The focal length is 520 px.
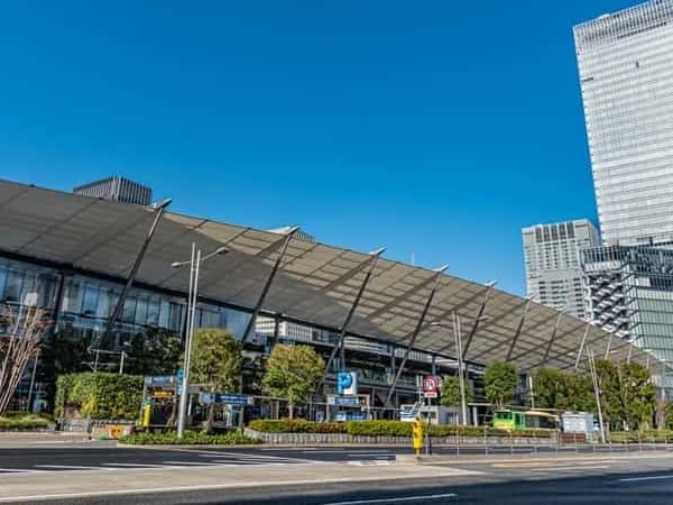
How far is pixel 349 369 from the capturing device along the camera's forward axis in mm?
72965

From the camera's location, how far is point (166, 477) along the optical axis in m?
11.7

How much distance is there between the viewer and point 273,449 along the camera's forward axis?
79.2 feet

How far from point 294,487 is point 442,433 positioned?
25.7 m

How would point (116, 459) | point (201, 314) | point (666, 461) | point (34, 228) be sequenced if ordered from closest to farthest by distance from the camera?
point (116, 459) < point (666, 461) < point (34, 228) < point (201, 314)

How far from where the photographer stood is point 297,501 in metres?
9.00

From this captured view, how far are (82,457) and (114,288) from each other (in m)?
35.3

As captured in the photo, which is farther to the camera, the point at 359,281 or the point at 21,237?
the point at 359,281

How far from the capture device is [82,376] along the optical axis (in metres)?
33.6

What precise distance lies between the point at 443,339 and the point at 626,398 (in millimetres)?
21741

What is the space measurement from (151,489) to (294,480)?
3.47 meters

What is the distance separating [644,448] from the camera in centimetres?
4467

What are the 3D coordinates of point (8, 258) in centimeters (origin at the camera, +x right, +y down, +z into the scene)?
(-2780, 54, 4209)

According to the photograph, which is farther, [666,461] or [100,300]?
[100,300]

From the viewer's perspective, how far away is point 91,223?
36.0 metres

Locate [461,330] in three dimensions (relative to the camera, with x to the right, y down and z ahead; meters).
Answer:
(15.78, 9.93, 67.53)

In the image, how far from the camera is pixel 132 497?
887cm

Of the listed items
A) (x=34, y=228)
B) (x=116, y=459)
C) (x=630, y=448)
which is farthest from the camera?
(x=630, y=448)

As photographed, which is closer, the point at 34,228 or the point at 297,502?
the point at 297,502

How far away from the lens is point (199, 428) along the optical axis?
31303 mm

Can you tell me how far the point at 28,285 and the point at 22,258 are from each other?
95.7 inches

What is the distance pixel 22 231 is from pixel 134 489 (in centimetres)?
3407

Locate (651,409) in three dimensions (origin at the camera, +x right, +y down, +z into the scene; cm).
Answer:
(3714, 1858, 6471)
